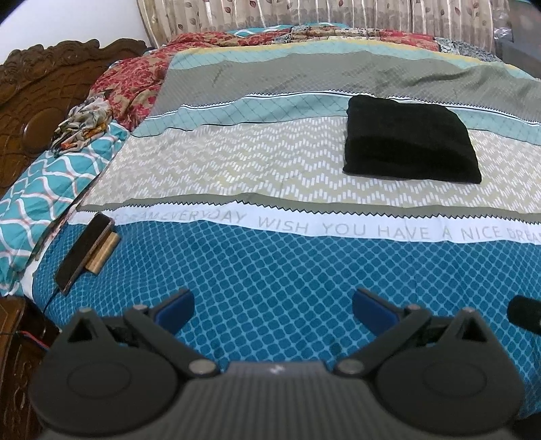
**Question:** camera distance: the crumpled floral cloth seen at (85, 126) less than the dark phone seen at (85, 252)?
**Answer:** No

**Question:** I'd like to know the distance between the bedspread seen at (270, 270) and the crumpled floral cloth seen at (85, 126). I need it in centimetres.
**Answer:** 72.7 cm

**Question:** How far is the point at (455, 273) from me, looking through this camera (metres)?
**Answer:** 0.207 m

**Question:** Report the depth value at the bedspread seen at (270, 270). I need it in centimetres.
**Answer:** 26.4 cm

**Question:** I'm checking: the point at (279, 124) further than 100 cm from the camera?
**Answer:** No

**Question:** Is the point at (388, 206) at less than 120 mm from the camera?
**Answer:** No

